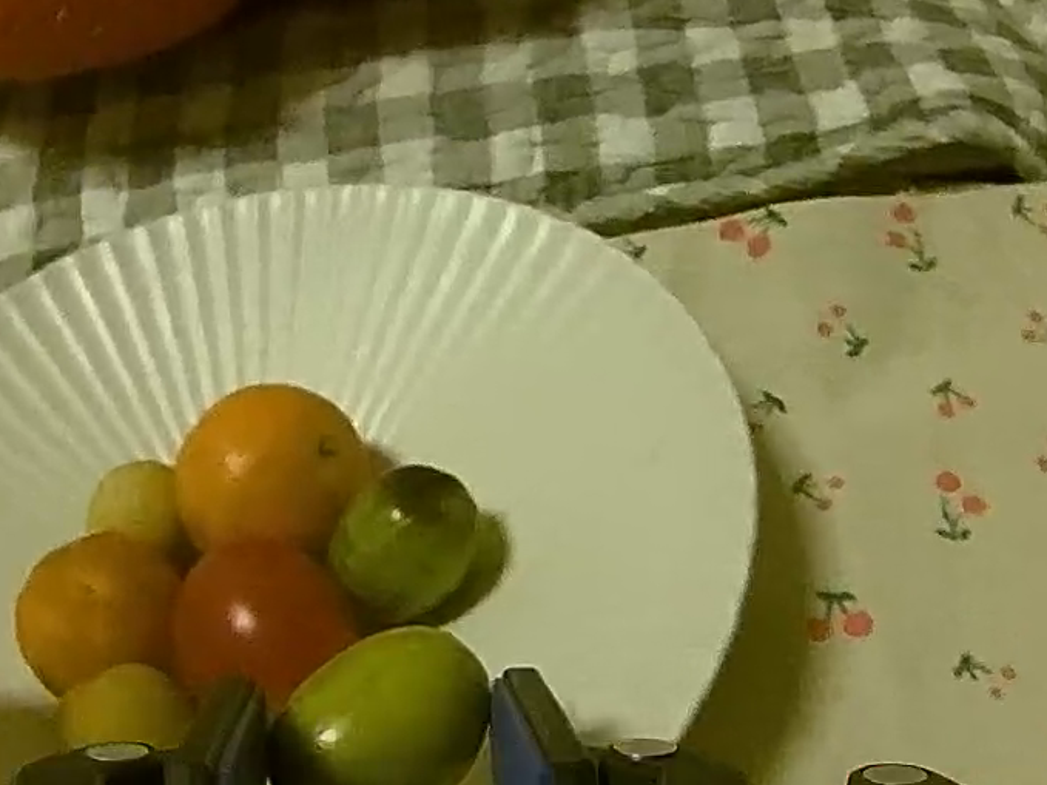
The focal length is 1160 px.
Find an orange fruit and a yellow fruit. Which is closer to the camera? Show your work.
Orange fruit: at (270, 461), depth ≈ 23.0 cm
Yellow fruit: at (133, 705), depth ≈ 19.8 cm
Compare the depths: 19.8 < 23.0
Closer: yellow fruit
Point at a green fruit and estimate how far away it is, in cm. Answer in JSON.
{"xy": [373, 741], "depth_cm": 13.3}
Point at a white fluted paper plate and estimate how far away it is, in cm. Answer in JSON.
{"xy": [484, 343], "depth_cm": 25.7}
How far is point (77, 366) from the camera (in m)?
0.284
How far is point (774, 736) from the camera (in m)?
0.200
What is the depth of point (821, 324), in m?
0.266
